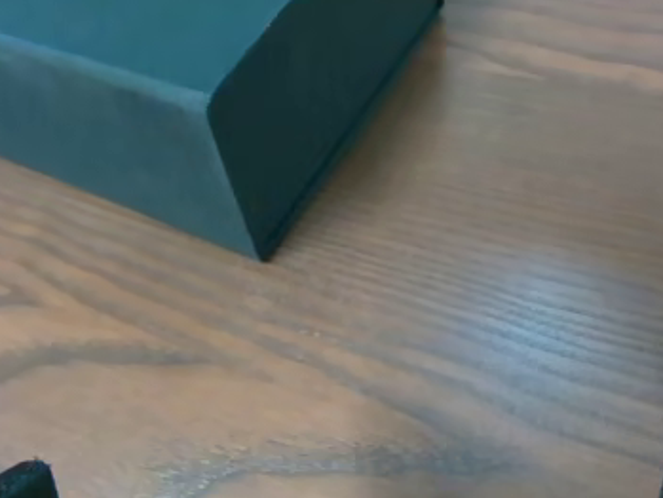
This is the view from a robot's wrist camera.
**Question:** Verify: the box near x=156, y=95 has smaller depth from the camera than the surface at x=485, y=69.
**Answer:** Yes.

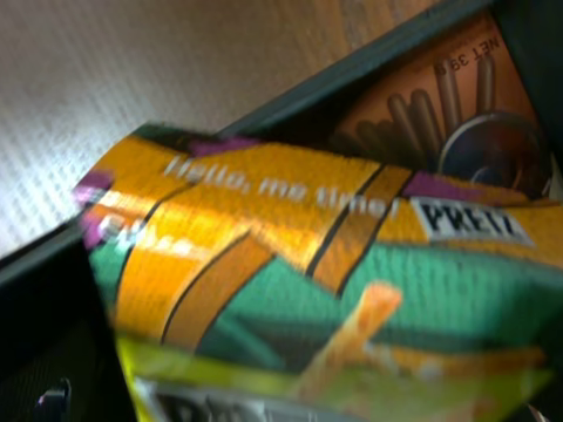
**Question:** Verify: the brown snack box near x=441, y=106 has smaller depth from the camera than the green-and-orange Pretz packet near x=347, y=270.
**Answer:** No.

